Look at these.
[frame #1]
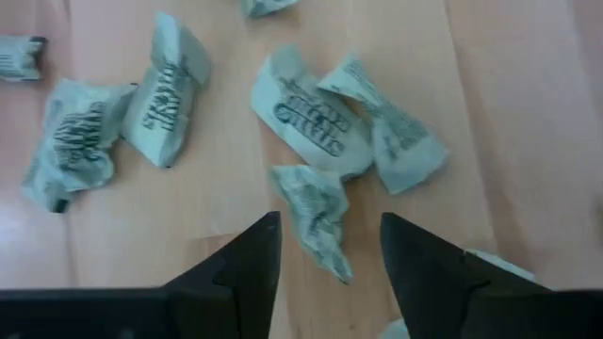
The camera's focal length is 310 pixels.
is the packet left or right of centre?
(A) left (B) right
(A) left
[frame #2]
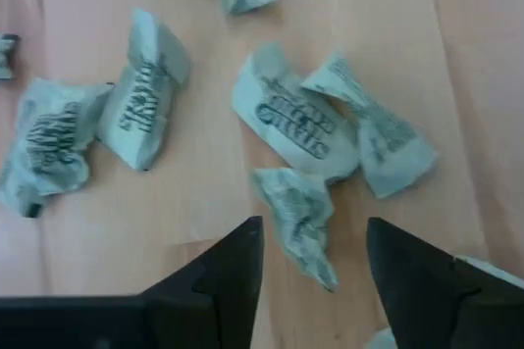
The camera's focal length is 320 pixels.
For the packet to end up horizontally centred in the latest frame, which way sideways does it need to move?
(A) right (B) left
(A) right
